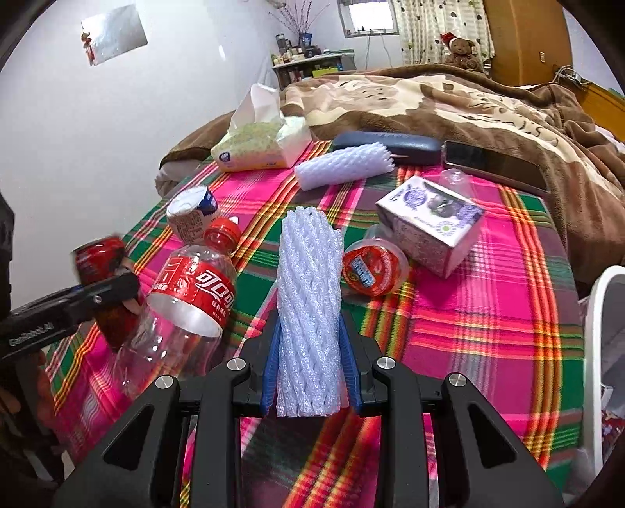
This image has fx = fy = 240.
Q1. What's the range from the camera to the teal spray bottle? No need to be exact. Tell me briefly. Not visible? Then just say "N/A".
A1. N/A

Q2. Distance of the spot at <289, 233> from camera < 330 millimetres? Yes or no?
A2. yes

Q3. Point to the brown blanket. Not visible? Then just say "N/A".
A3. <468, 105>

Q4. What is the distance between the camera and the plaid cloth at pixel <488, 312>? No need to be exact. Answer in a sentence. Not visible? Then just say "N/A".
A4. Along the camera's viewing axis, the plaid cloth at pixel <488, 312> is 125 millimetres out.

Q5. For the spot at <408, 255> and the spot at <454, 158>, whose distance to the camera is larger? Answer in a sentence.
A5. Checking the spot at <408, 255> against the spot at <454, 158>, the farther from the camera turns out to be the spot at <454, 158>.

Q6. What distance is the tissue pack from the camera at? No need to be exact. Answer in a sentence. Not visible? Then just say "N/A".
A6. The z-distance from the camera to the tissue pack is 304 millimetres.

